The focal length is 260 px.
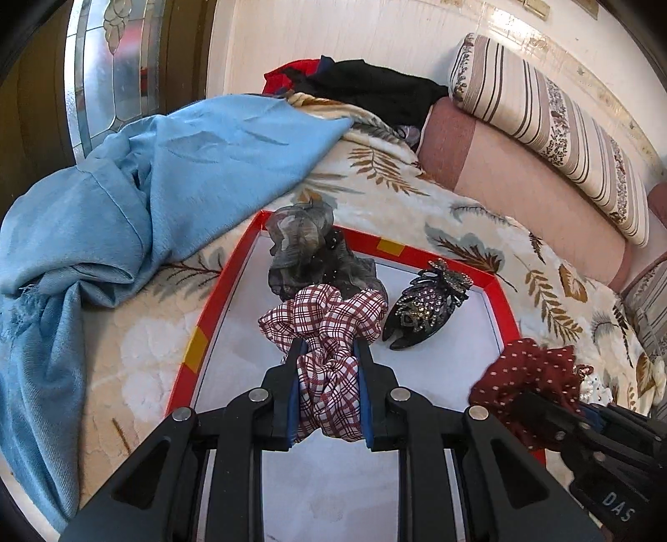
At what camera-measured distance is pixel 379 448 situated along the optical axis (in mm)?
65

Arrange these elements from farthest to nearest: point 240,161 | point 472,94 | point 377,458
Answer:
point 472,94
point 240,161
point 377,458

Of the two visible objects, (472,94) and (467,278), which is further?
(472,94)

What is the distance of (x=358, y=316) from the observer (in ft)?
0.391

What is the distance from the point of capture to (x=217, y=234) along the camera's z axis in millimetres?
226

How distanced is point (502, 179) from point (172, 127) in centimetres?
66.5

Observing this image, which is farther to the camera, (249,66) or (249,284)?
(249,66)

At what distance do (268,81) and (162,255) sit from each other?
2.647 feet

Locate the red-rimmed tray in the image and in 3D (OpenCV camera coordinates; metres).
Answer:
(195,346), at (-0.080, 0.039, 0.132)

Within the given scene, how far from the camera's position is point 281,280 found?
0.150 meters

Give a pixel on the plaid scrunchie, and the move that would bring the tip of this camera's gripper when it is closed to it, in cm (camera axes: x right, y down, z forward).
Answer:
(325, 329), offset (-0.3, -1.2, -1.5)

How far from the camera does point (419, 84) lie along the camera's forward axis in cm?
51.5

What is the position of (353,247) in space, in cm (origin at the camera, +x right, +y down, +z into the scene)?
(2.0, -3.0, 24.1)

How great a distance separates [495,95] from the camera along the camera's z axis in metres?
0.340

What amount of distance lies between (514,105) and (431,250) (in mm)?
410

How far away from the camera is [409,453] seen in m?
0.053

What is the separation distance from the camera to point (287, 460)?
0.120 metres

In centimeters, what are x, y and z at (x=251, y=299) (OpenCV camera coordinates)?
(-6.1, 1.5, 18.9)

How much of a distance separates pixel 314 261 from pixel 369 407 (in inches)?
3.92
